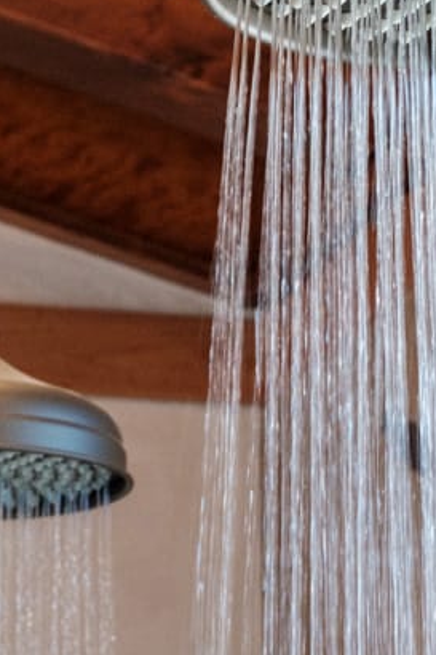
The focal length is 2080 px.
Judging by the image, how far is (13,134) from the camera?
3.71 meters

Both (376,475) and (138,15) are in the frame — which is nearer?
(138,15)

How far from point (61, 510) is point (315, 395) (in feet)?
5.56

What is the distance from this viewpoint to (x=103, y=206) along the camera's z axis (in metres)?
3.94

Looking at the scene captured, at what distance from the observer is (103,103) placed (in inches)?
142

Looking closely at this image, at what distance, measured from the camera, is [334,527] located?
11.8ft

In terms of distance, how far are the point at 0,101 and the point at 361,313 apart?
33.3 inches

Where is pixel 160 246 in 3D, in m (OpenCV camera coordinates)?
(-0.11, -0.16, 4.02)

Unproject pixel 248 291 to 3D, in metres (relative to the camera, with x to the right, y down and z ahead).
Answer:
(0.06, -0.07, 3.84)

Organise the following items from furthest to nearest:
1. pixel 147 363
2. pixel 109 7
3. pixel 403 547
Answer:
pixel 147 363, pixel 403 547, pixel 109 7

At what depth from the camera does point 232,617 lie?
3.84 m

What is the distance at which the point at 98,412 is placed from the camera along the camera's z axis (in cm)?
187

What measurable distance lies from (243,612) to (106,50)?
1.32 metres

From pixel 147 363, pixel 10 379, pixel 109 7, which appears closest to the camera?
pixel 10 379

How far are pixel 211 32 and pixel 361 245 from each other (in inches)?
34.9

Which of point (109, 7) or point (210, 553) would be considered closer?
point (109, 7)

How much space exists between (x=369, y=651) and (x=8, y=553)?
74 cm

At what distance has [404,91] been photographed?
139 cm

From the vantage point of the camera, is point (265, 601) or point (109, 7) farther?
point (265, 601)

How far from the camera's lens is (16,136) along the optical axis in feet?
12.2

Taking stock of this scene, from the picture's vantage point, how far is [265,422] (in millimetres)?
3966

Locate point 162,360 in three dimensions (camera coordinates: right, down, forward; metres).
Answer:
(-0.11, 0.06, 4.07)

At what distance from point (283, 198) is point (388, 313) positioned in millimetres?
386
